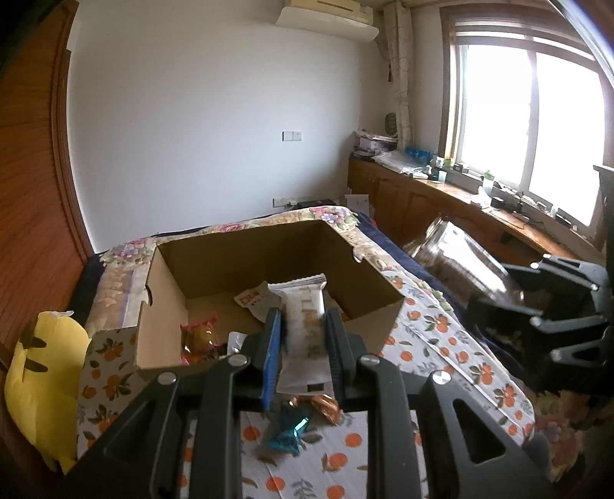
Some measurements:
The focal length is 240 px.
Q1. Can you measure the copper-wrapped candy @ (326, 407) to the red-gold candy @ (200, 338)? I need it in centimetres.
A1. 19.6 centimetres

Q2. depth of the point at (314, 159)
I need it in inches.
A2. 78.7 inches

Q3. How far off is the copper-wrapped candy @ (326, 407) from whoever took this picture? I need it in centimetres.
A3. 24.0 centimetres

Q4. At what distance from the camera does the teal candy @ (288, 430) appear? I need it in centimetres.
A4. 21.5 centimetres

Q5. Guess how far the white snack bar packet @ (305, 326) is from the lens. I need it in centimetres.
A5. 11.0 centimetres

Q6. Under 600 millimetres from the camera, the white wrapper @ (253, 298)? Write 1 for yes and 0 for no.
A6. 1

